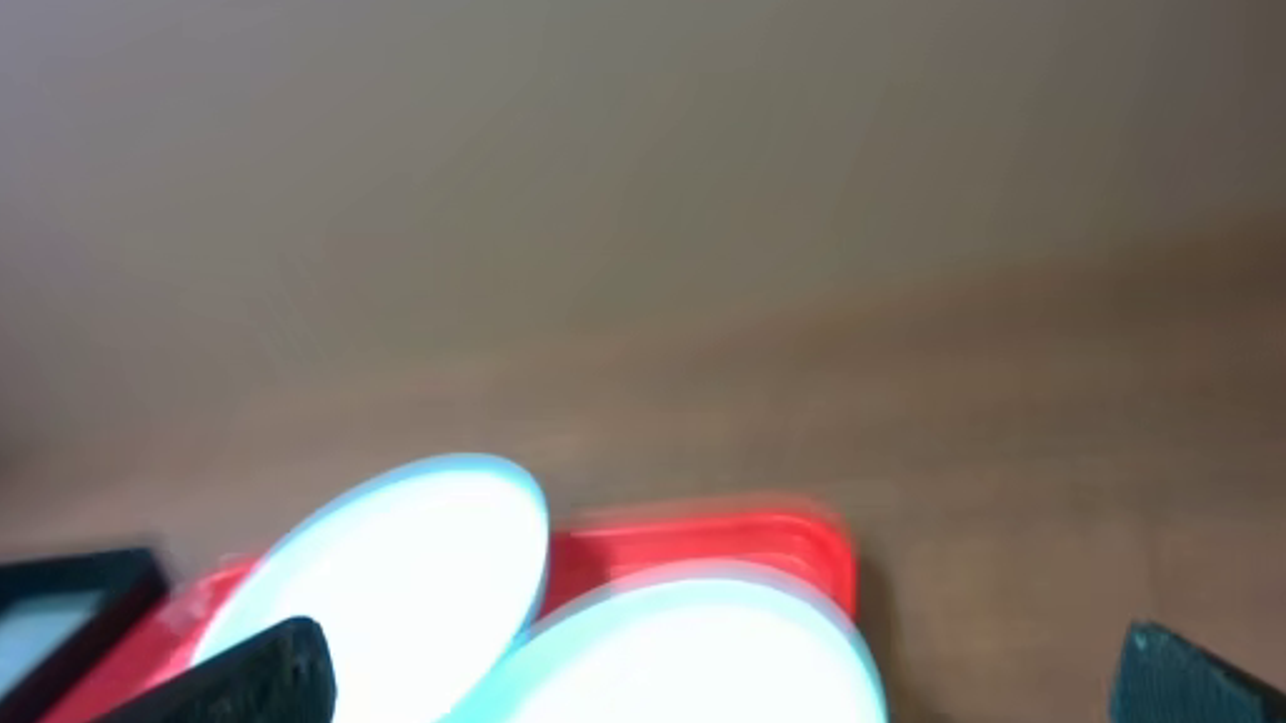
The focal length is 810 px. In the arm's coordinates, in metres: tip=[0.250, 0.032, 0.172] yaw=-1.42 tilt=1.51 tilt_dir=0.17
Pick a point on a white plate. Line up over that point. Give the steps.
White plate: pixel (689, 699)
Where the gripper would land: below the picture
Error right in the picture ≈ -0.065 m
Error up in the picture ≈ 0.146 m
Picture right, in the arm's axes = (cos(yaw), sin(yaw)) = (cos(-1.42), sin(-1.42)) = (0.150, -0.989)
Picture up, in the arm's axes = (-sin(yaw), cos(yaw)) = (0.989, 0.150)
Move = error right * picture right + error up * picture up = -0.065 * (0.150, -0.989) + 0.146 * (0.989, 0.150) = (0.135, 0.086) m
Target = tip + move = (0.250, 0.032) + (0.135, 0.086) = (0.385, 0.118) m
Length of the move = sqrt(0.135^2 + 0.086^2) = 0.160 m
Already lined up (within 0.02 m)? 0.160 >= 0.02, so no
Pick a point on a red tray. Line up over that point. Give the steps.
Red tray: pixel (766, 529)
Where the gripper would land: below the picture
Error right in the picture ≈ -0.030 m
Error up in the picture ≈ 0.236 m
Picture right, in the arm's axes = (cos(yaw), sin(yaw)) = (cos(-1.42), sin(-1.42)) = (0.150, -0.989)
Picture up, in the arm's axes = (-sin(yaw), cos(yaw)) = (0.989, 0.150)
Move = error right * picture right + error up * picture up = -0.030 * (0.150, -0.989) + 0.236 * (0.989, 0.150) = (0.229, 0.065) m
Target = tip + move = (0.250, 0.032) + (0.229, 0.065) = (0.479, 0.097) m
Length of the move = sqrt(0.229^2 + 0.065^2) = 0.238 m
Already lined up (within 0.02 m)? 0.238 >= 0.02, so no
